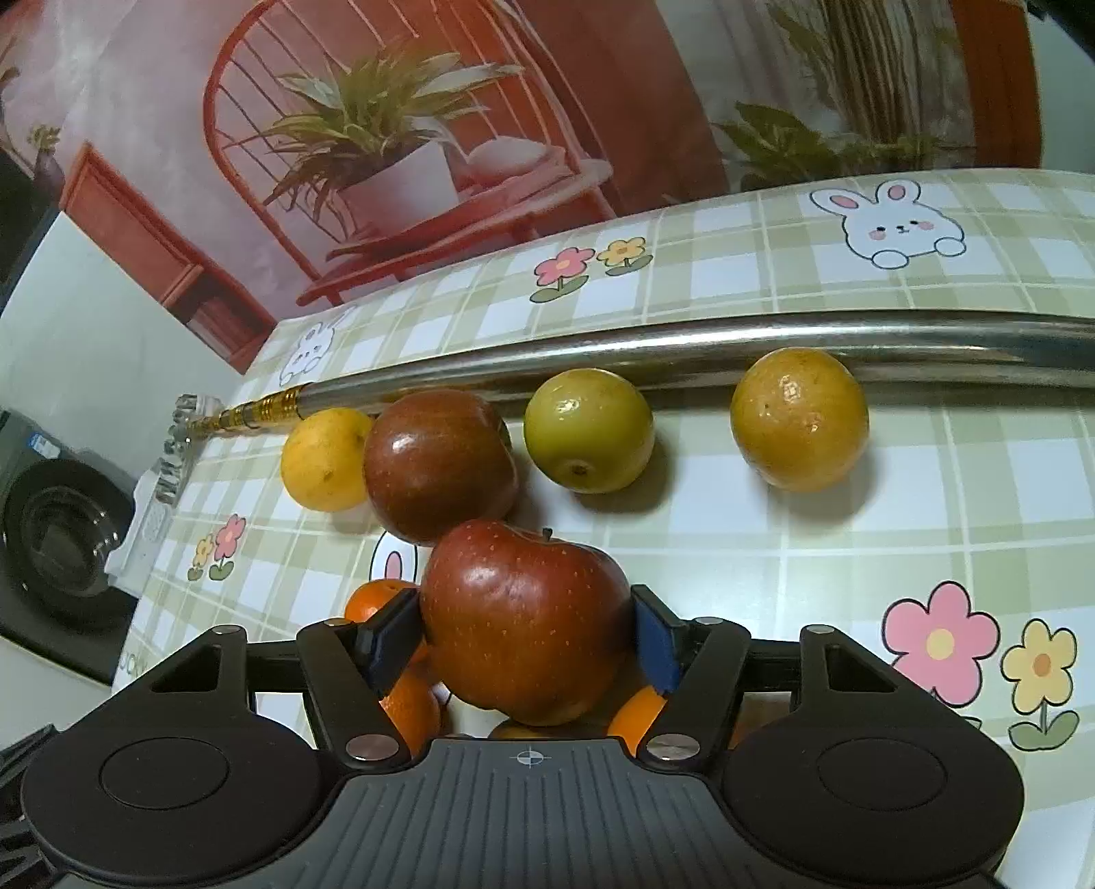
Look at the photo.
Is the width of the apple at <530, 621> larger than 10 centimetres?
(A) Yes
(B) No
(B) No
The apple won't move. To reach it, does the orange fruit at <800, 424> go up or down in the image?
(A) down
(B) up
(A) down
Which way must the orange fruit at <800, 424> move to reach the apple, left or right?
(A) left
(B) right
(A) left
